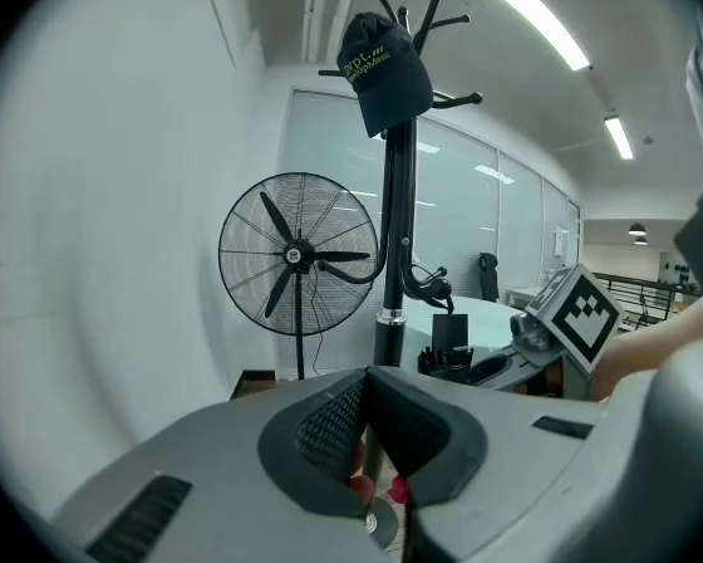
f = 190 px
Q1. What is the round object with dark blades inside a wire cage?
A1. a fan

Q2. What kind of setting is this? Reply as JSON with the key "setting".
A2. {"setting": "office"}

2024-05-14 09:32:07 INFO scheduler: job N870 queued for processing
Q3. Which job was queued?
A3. N870

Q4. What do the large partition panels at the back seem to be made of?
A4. glass

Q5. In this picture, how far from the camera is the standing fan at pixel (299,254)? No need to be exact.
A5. Approximately 0.83 meters

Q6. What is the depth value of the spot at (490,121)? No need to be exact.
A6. Approximately 1.51 meters

